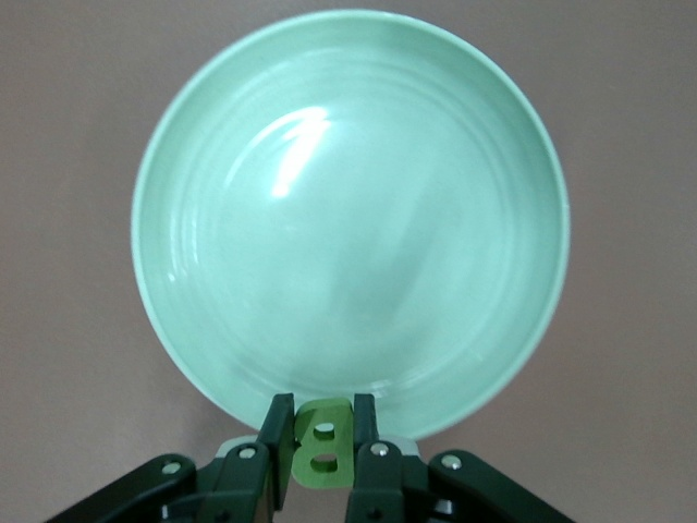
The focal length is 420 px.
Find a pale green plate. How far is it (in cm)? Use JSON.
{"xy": [349, 218], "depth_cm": 21.0}
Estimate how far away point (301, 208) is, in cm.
20.7
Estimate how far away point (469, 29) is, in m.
0.206
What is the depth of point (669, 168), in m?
0.225
